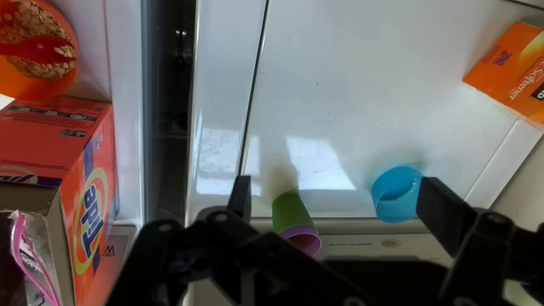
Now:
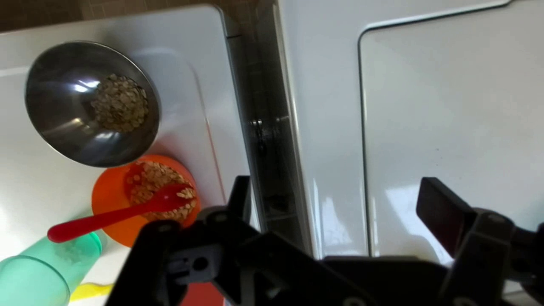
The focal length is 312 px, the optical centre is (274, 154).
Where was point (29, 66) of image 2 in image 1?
out of view
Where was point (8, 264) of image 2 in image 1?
out of view
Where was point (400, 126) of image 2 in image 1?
[292, 56]
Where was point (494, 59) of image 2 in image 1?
[380, 23]
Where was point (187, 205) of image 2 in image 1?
[65, 64]
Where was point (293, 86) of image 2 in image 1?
out of view
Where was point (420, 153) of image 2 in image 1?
[302, 86]
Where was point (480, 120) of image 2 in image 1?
[356, 74]
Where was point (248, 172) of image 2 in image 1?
[139, 53]
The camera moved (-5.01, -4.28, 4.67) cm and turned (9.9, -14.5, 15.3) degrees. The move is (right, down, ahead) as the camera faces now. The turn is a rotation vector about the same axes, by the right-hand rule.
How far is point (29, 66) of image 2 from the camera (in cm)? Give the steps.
Same point in image 1: out of view, so can't triangulate
Depth by eye ≈ 33.0 cm
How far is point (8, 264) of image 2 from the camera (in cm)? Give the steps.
Same point in image 1: out of view, so can't triangulate
Depth by eye ≈ 30.9 cm
